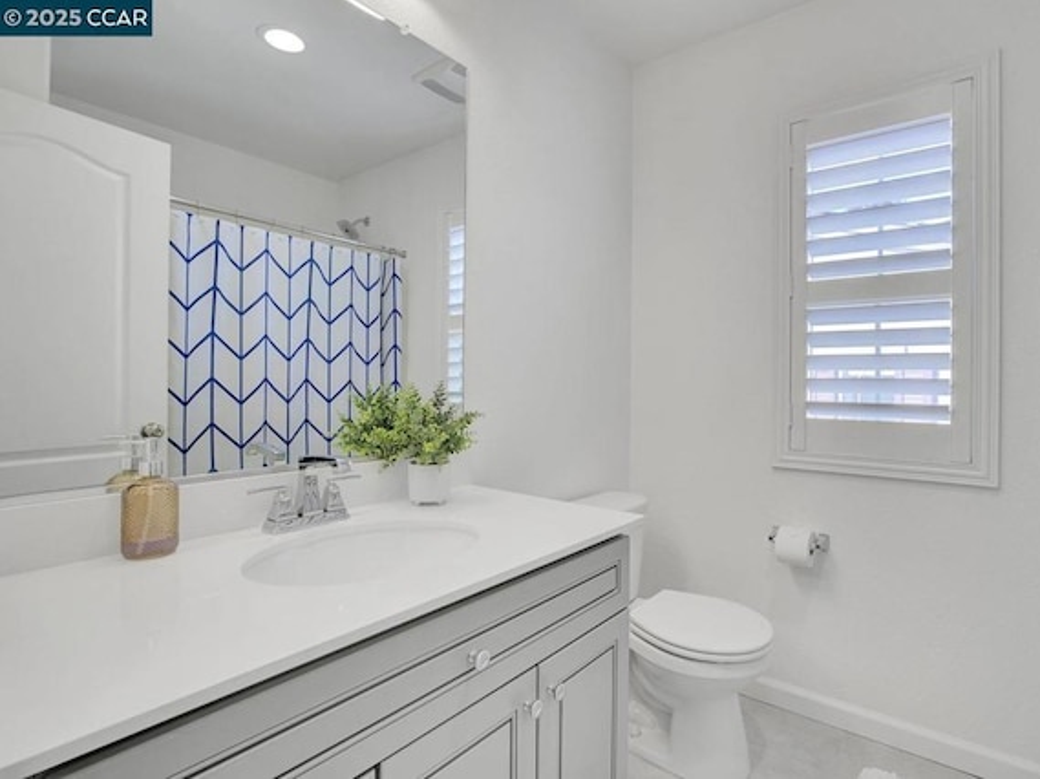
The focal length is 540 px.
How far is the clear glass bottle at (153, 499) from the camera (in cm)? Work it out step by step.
Opposite edges: (149, 423), (149, 559)
True span ~ 24.8 cm
Span in the image = 559 - 423 = 136 px
Depth = focal length * true span / span in the image = 540 * 24.8 / 136 = 98.5 cm
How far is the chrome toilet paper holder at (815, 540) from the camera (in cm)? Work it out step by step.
Opposite edges: (768, 535), (829, 545)
True span ~ 22.6 cm
Span in the image = sqrt((829 - 768)**2 + (545 - 535)**2) = 62 px
Depth = focal length * true span / span in the image = 540 * 22.6 / 62 = 196.8 cm
